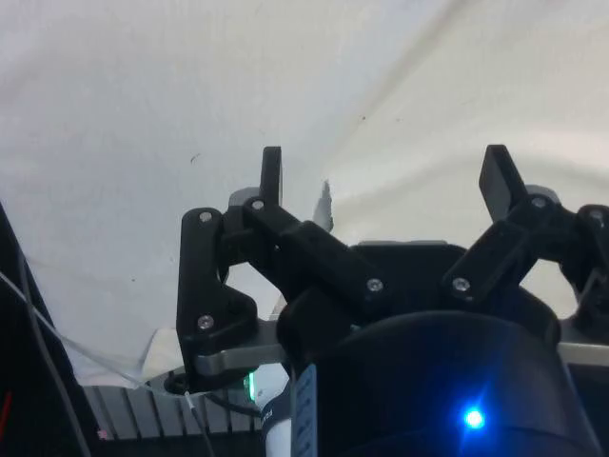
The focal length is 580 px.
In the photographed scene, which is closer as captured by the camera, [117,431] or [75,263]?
[75,263]

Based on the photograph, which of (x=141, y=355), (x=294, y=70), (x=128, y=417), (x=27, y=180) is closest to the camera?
(x=294, y=70)

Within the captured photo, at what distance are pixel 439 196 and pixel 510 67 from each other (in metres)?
0.173

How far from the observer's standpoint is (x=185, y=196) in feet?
2.229

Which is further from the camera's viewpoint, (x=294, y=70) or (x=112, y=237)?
(x=112, y=237)

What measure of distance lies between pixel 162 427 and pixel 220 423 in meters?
0.104

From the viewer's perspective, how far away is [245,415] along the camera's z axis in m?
1.026

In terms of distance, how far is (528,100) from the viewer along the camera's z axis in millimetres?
622

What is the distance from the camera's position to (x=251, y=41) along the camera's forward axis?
1.814 ft

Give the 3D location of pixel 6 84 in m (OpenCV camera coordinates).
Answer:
(-0.292, -0.150, 0.566)

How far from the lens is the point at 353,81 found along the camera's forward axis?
0.588 m

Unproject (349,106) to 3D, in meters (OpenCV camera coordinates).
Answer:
(0.045, -0.139, 0.608)

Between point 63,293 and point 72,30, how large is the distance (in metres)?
0.379

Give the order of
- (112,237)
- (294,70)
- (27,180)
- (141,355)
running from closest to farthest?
(294,70), (27,180), (112,237), (141,355)

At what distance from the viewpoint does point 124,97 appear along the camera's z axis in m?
0.585

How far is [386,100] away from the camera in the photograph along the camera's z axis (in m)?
0.607

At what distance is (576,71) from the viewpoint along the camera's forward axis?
0.602 metres

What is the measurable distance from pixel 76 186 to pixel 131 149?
0.280 feet

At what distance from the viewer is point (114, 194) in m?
0.670

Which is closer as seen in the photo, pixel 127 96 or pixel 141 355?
pixel 127 96

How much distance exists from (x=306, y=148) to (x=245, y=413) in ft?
1.862

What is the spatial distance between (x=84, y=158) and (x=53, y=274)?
0.200 meters

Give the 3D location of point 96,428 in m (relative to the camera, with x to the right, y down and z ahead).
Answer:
(-0.369, 0.334, 1.026)
